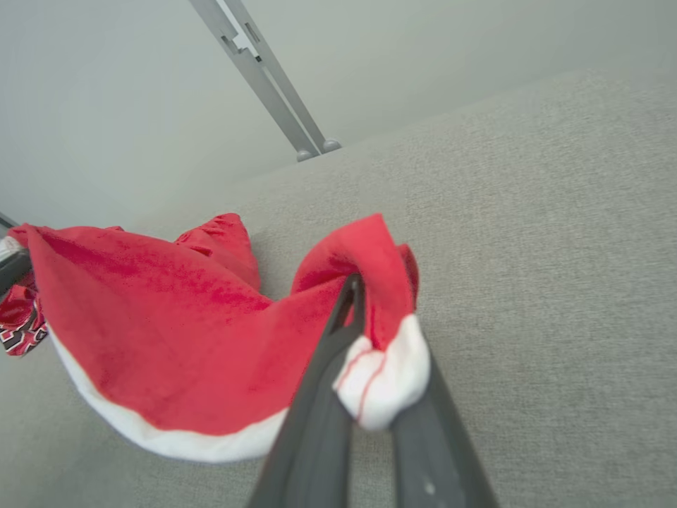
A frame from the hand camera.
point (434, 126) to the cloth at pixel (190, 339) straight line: 33.4 centimetres
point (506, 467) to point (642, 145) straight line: 24.1 centimetres
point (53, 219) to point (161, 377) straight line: 133.2 centimetres
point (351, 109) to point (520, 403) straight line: 66.1 centimetres
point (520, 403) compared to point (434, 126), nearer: Point (520, 403)
